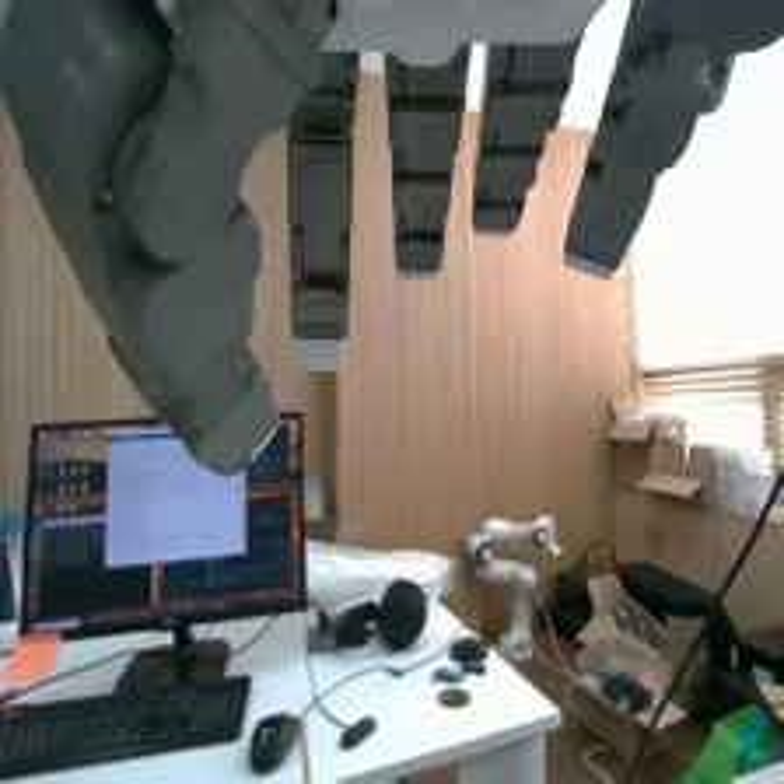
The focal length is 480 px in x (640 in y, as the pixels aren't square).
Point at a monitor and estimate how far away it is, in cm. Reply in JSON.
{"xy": [89, 516], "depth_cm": 95.1}
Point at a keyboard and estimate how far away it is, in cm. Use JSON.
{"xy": [54, 736], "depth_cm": 76.8}
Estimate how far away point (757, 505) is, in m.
2.401
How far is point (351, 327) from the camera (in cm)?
261.6
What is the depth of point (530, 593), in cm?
261.9
